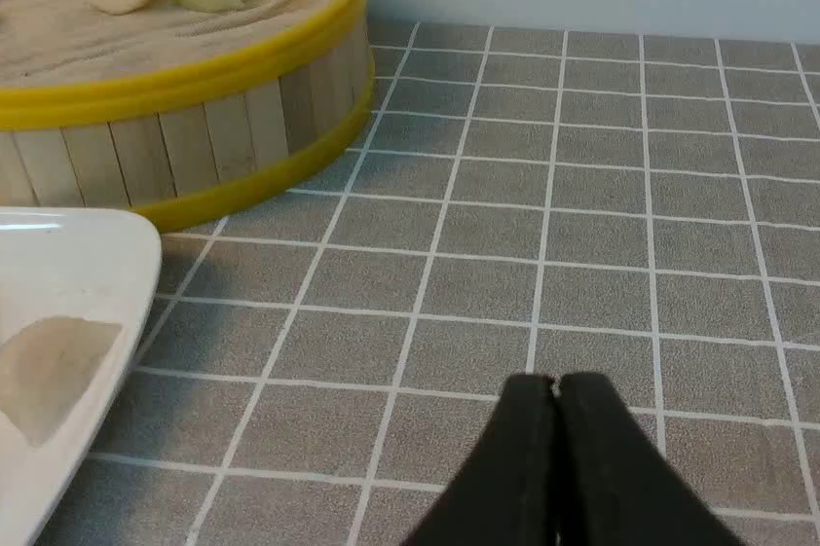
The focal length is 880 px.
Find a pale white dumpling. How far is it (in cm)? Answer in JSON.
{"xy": [45, 364], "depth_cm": 28.5}
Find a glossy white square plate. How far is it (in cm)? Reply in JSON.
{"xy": [36, 265], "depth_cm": 33.8}
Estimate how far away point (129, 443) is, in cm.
28.8
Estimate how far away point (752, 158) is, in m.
0.450
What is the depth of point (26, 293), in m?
0.329
